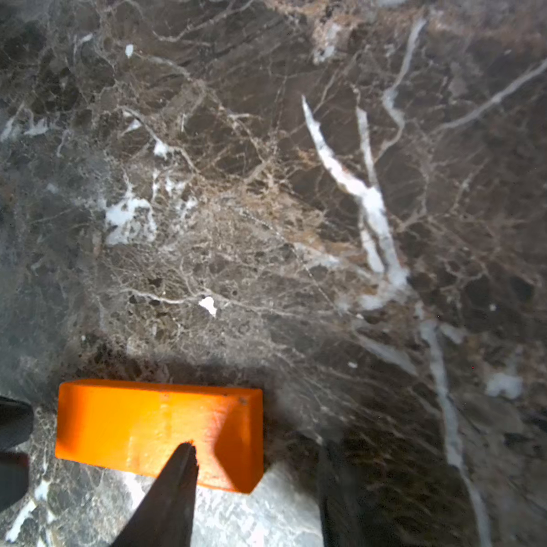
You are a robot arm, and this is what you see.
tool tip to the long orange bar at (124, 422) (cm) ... 5.4
